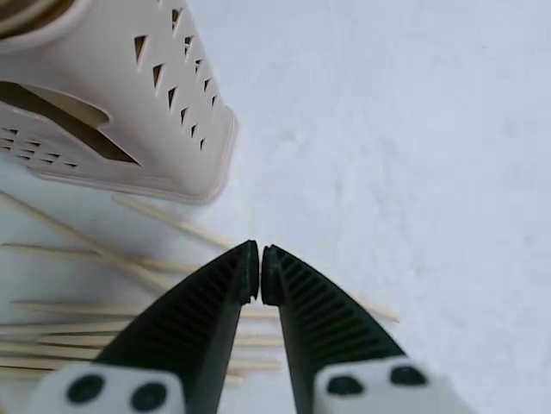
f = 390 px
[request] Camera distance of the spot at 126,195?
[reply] Close to 27.1 cm.
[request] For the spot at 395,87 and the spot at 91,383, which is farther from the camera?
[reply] The spot at 395,87 lies farther out.
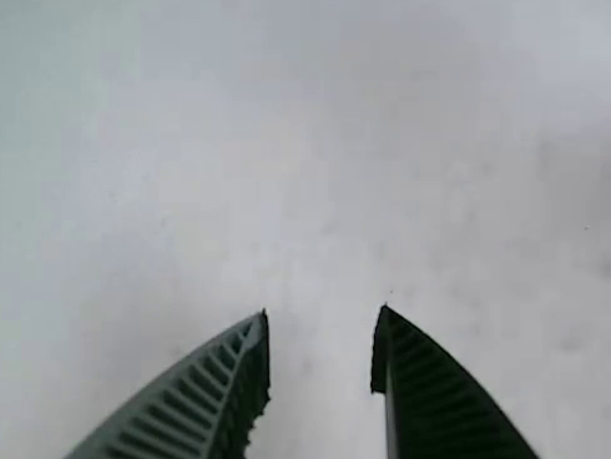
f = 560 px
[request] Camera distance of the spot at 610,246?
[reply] Close to 20.8 cm.
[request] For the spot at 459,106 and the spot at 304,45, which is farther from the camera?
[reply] The spot at 304,45 lies farther out.
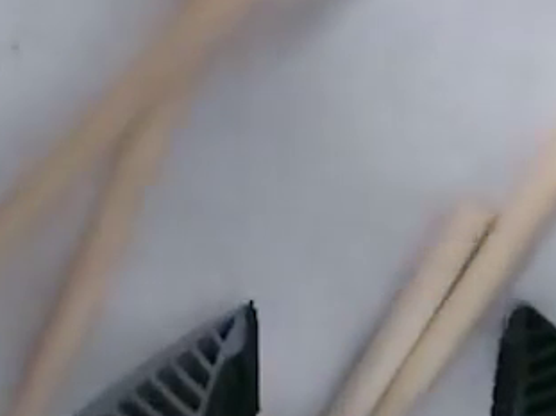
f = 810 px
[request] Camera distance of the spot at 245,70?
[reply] Close to 12.5 cm.
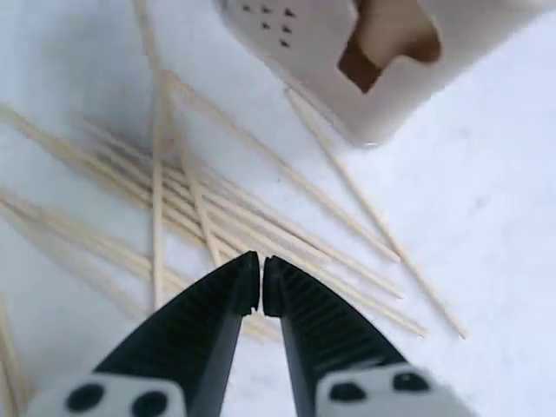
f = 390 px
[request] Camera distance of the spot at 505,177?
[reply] Close to 27.0 cm.
